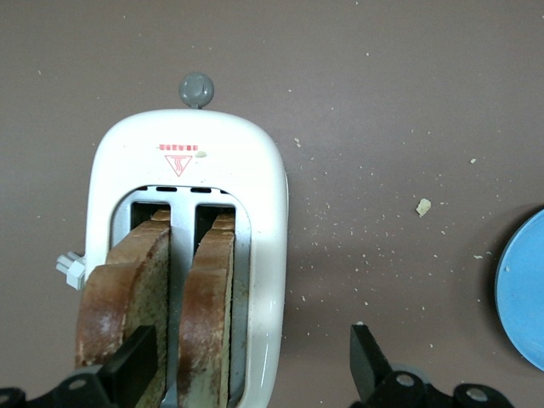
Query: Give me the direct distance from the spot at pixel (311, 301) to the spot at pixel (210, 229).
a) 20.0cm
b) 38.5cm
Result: a)
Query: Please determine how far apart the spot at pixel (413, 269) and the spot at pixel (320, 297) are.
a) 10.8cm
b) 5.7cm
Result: a)
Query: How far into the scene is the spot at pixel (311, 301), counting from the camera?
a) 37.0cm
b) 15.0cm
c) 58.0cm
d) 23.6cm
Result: a)
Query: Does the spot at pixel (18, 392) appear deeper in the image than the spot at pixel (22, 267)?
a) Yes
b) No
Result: b)
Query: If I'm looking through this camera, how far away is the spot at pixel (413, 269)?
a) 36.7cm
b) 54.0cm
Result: a)
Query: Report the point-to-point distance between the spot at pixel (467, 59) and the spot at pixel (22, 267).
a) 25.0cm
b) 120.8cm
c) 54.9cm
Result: c)
